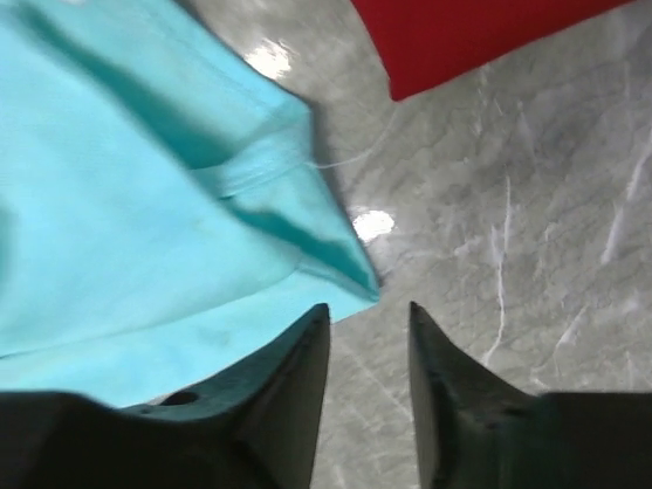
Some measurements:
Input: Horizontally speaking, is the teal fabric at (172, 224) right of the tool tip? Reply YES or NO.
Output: NO
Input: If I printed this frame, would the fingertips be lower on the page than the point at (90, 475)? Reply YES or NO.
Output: NO
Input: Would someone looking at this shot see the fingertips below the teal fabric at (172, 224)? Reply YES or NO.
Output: YES
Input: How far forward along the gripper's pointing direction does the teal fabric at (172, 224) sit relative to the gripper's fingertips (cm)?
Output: approximately 6cm
